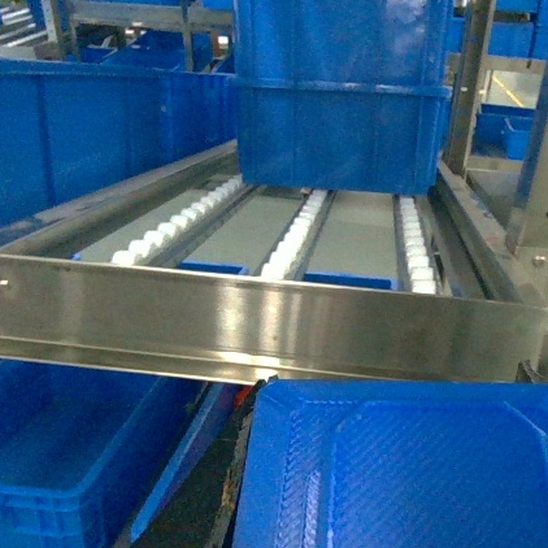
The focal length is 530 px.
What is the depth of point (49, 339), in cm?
46.7
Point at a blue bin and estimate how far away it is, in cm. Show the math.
Position in the image: (342, 79)
Edges: (235, 72), (443, 82)
Size in the image = √((443 − 235)² + (82 − 72)²) = 208 px
True size ≈ 32.7 cm
Depth = focal length × true size / size in the image = 530 × 32.7 / 208 = 83.3 cm
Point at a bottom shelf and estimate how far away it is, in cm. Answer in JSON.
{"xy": [305, 235], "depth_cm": 67.8}
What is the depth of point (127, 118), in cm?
75.9
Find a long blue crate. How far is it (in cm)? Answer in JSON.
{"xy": [51, 137], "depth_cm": 58.5}
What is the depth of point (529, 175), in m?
0.501
